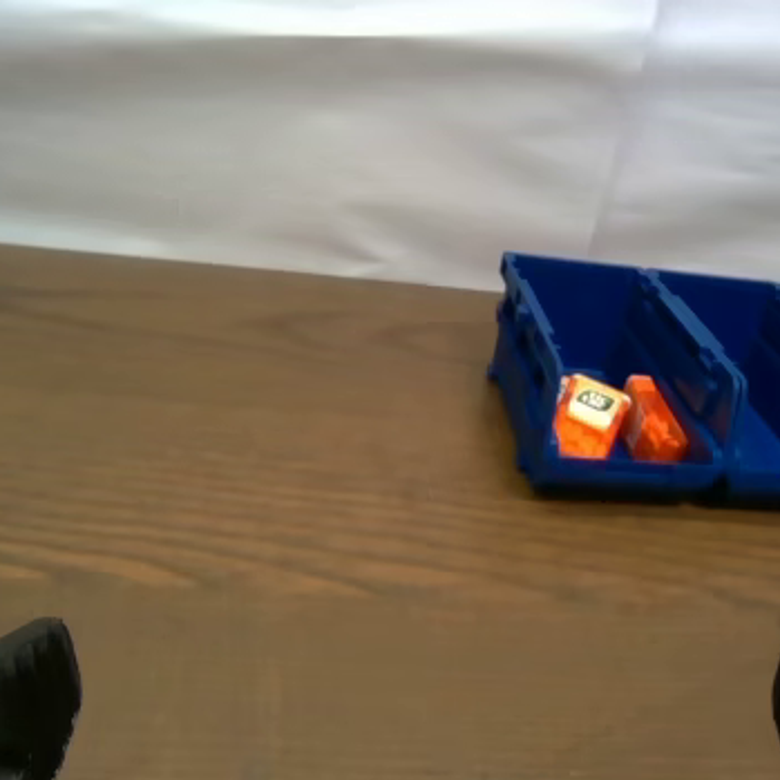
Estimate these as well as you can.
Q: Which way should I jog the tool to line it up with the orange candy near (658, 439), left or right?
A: Right, no doubt.
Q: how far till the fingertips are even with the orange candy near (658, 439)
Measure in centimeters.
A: 28cm or so.
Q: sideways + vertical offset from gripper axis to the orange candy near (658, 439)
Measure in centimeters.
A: You'd move 12cm to the right and 12cm down.
